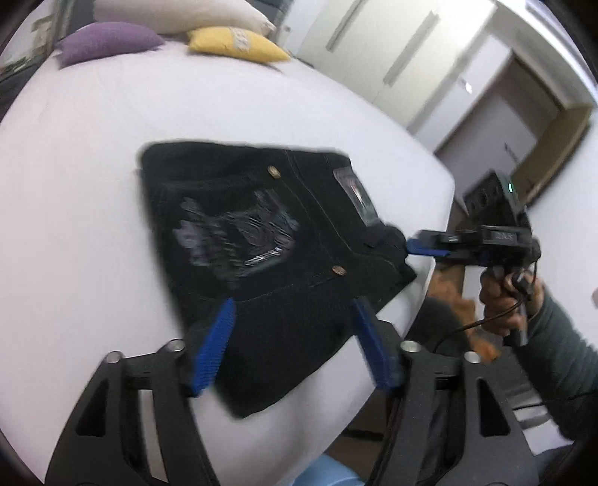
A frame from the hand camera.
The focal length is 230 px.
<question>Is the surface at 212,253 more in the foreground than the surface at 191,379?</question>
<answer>No.</answer>
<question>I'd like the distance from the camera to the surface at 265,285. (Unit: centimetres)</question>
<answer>15.7cm.</answer>
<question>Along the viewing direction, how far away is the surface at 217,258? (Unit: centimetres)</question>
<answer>15.3cm.</answer>
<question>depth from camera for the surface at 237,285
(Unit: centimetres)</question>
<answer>14.9cm.</answer>
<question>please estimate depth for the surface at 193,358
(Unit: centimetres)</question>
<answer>7.0cm.</answer>
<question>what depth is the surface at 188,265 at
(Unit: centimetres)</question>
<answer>14.4cm.</answer>
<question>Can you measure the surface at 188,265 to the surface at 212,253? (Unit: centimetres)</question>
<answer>1.9cm.</answer>
